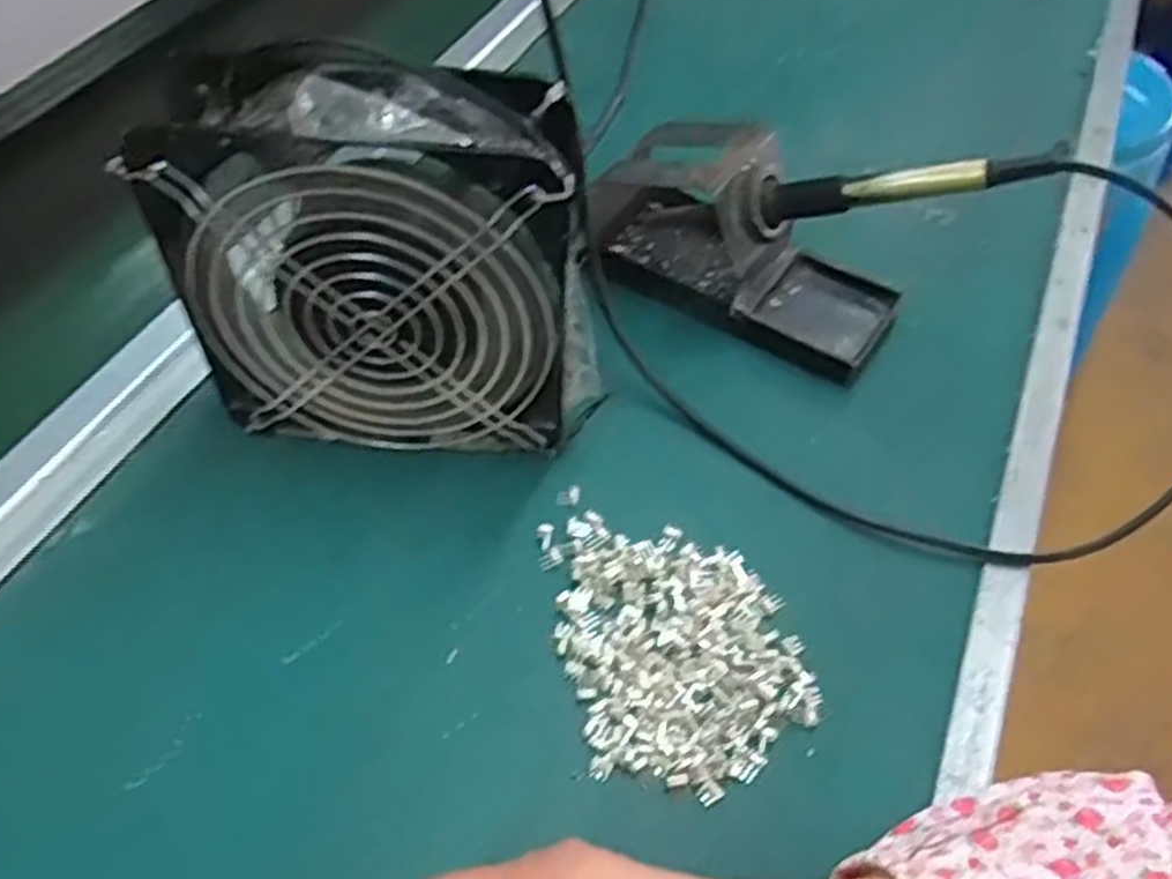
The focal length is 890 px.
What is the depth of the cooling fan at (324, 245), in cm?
35.9
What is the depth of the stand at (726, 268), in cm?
45.5
